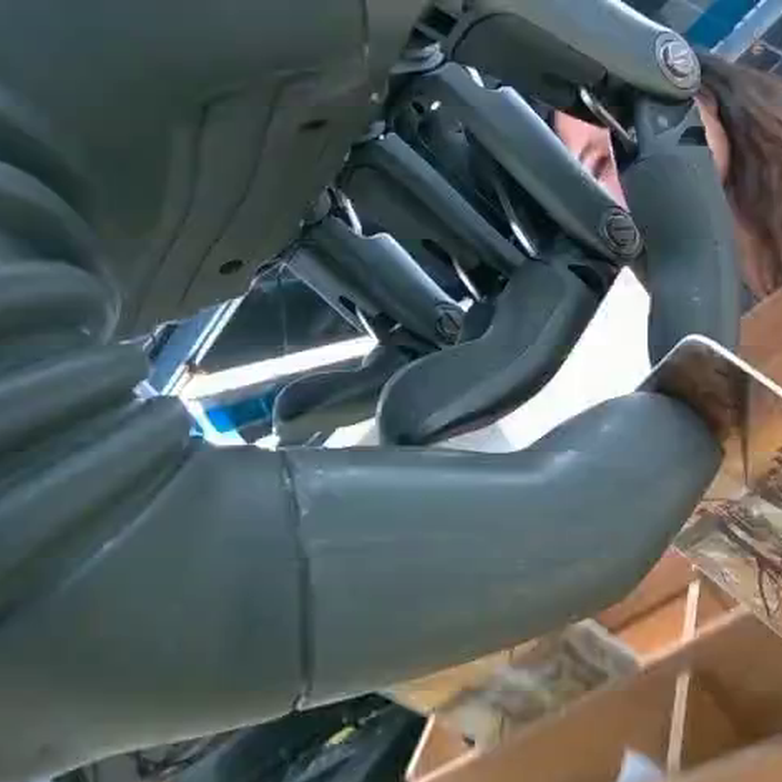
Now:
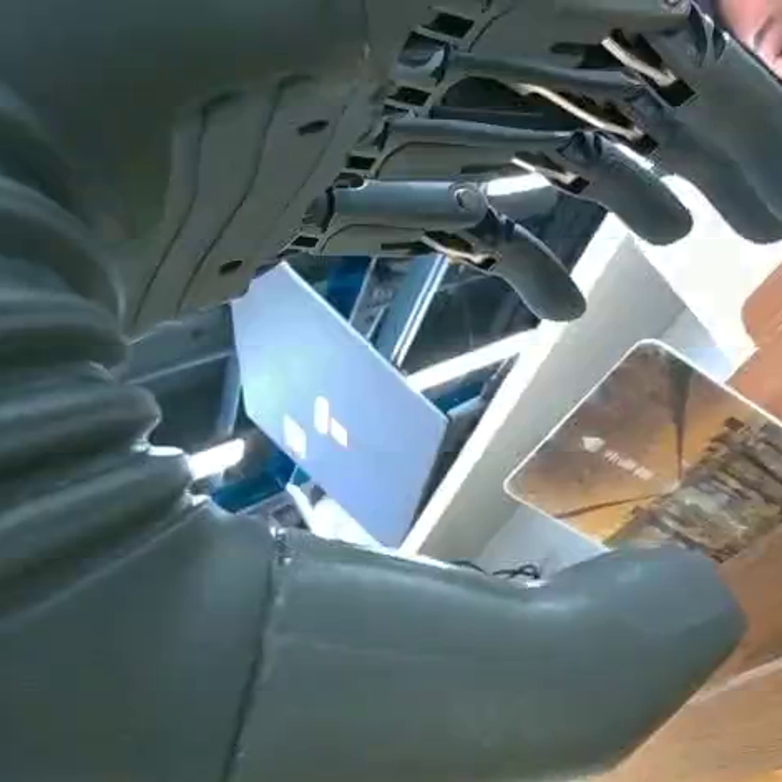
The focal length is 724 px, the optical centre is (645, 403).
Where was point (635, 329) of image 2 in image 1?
hidden
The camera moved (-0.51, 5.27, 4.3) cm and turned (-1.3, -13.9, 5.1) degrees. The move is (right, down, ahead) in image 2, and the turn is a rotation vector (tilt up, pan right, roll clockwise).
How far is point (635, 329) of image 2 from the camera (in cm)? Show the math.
Match in image 1: hidden, so can't triangulate
Estimated depth ≈ 49.5 cm
